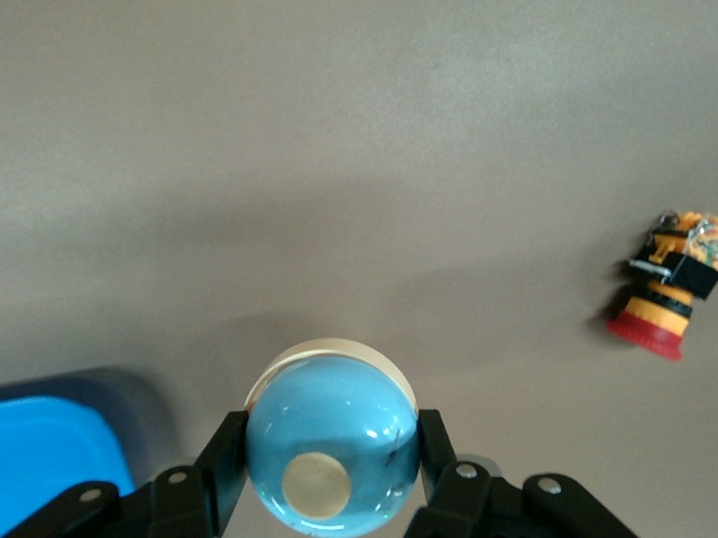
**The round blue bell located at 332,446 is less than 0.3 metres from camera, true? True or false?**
true

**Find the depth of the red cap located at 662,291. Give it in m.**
0.228 metres

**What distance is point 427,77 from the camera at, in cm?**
21.9 centimetres

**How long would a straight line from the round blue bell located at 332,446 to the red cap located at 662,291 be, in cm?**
20.2 centimetres

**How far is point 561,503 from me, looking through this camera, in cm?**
9.7 centimetres

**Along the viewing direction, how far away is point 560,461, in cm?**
27.9 centimetres

